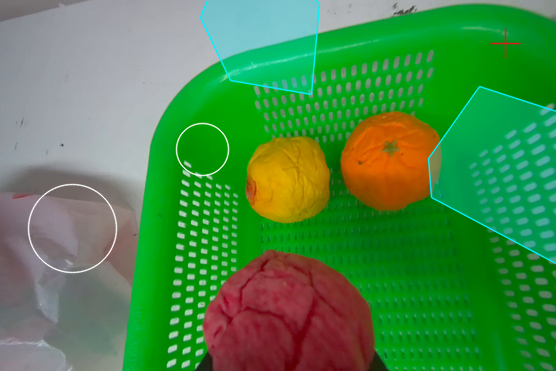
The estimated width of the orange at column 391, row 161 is 6.8 centimeters.
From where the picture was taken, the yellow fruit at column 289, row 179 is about 17.1 centimeters away.
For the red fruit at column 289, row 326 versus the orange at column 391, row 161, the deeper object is the orange.
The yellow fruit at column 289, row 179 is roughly 6.3 centimeters across.
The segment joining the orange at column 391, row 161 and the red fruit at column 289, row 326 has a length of 12.9 centimeters.
